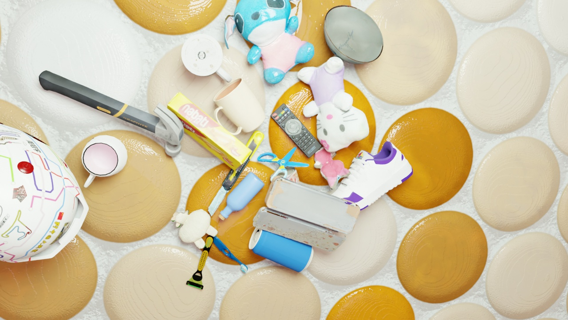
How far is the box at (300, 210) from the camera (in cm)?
93.2
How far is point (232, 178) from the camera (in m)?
0.960
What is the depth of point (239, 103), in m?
0.868
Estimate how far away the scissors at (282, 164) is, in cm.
95.5
